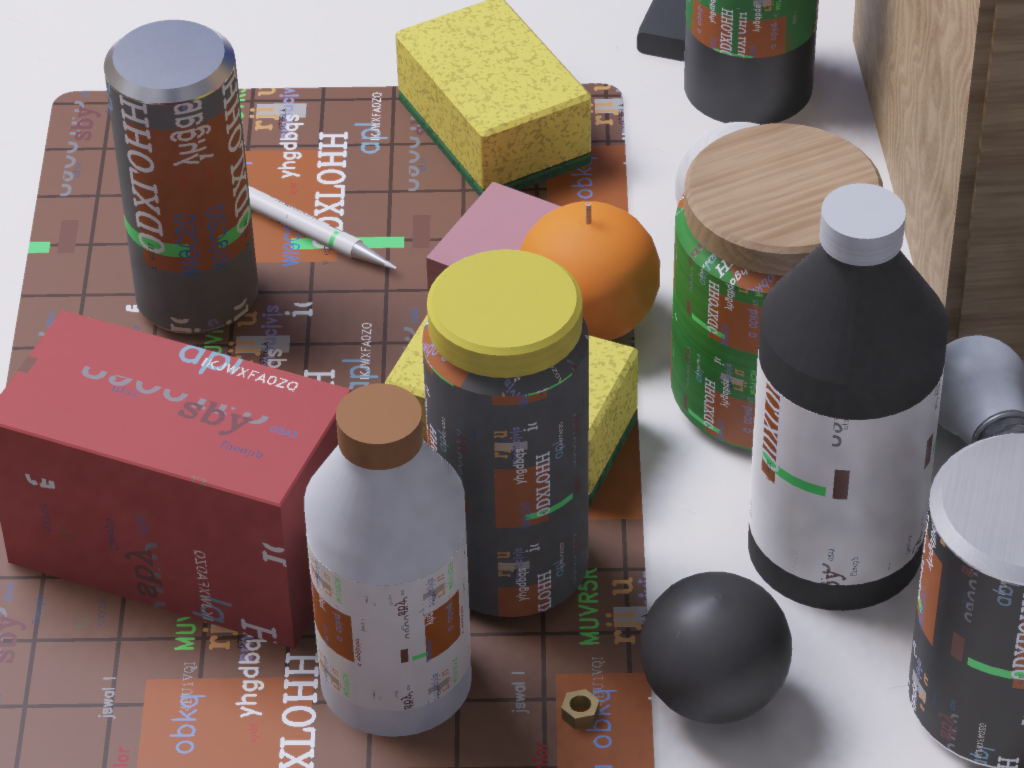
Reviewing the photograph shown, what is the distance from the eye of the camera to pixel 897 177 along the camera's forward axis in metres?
1.35

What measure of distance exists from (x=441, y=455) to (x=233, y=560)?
0.09m

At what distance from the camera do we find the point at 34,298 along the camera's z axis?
4.326 ft

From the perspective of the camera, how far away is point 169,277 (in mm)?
1273

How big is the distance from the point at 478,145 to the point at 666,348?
129 mm

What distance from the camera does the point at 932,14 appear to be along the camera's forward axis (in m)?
1.25

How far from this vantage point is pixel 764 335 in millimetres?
1118

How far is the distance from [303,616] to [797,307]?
0.23 meters

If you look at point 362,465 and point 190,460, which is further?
point 190,460

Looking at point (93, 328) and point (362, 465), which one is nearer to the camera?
point (362, 465)

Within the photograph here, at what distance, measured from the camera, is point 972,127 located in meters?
1.20

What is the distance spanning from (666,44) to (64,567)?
0.41m

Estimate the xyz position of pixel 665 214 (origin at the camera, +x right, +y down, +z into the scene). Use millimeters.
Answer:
(68, -75, 1353)

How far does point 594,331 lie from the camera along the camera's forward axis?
1266 millimetres

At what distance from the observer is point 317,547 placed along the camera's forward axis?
108.7 centimetres

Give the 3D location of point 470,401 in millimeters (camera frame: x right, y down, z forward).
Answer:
(-15, 6, 1098)

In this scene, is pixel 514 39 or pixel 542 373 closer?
pixel 542 373
